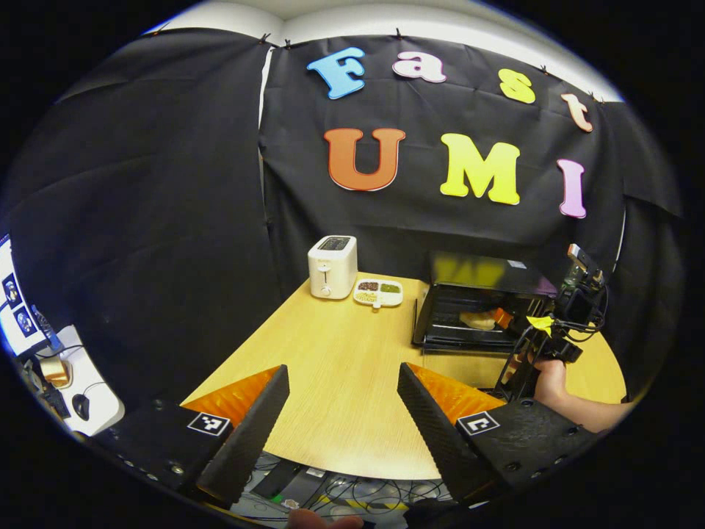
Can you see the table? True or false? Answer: True.
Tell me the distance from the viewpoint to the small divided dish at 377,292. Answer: 68.7 cm.
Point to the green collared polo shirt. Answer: There isn't a green collared polo shirt in this view.
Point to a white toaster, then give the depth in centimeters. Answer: 333,266, 61.4 cm
